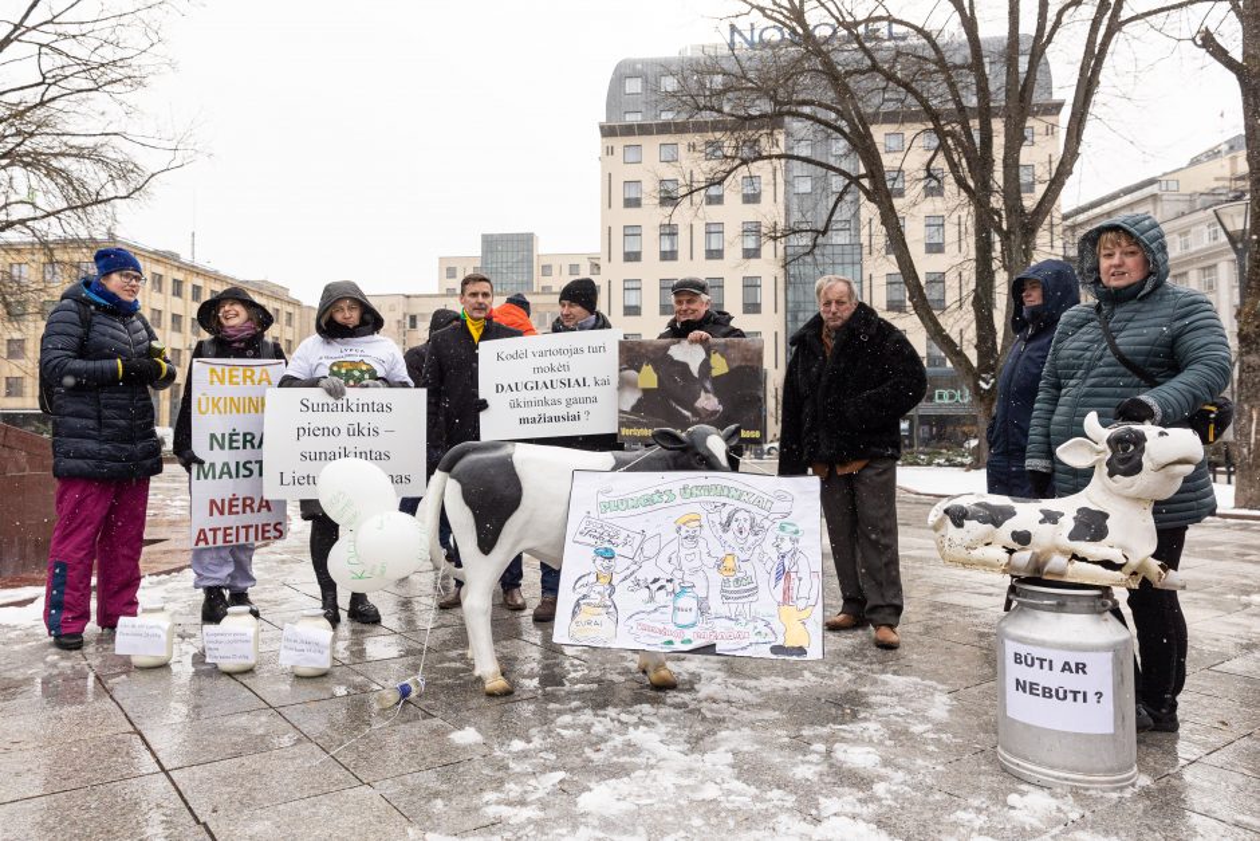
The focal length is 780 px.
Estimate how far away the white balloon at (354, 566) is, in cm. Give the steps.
Endpoints: (337, 540), (383, 589)
Real size ≈ 28.6 cm
Size in pixels = √((383 - 337)² + (589 - 540)²) = 67 px
Distance = focal length · real size / size in pixels = 780 · 28.6 / 67 = 333.0 cm
